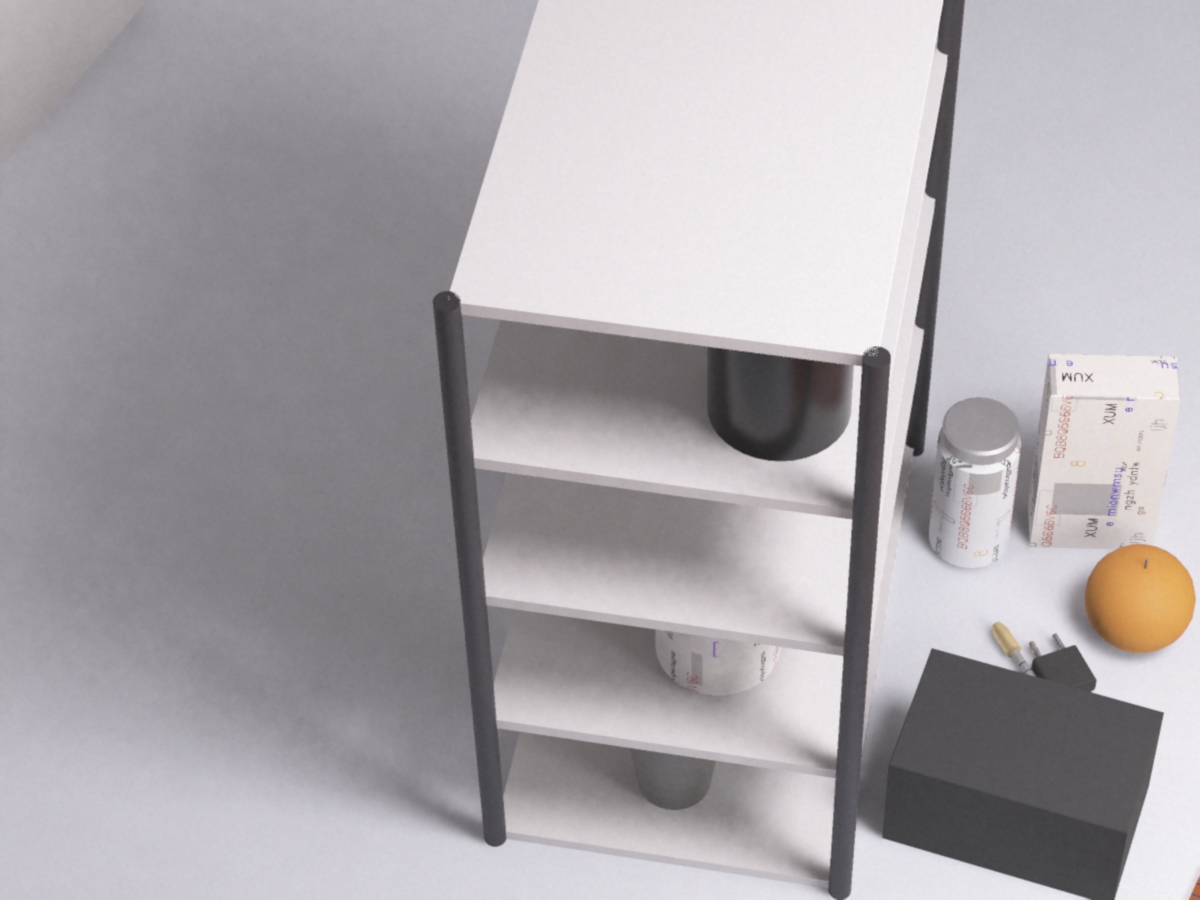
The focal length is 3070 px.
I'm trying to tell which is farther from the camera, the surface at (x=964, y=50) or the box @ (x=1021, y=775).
surface at (x=964, y=50)
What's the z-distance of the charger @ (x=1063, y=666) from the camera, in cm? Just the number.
223
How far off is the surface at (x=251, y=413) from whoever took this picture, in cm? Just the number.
243
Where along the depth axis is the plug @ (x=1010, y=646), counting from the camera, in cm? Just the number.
225
